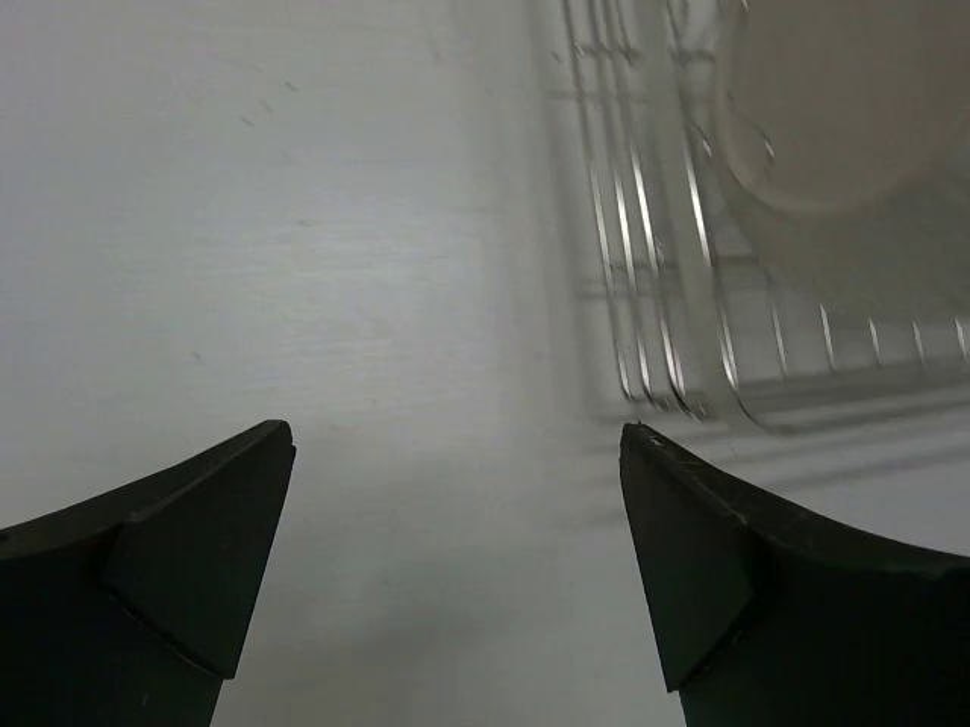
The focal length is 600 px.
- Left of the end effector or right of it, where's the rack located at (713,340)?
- Right
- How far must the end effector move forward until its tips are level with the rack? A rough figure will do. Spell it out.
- One hundred twenty-eight millimetres
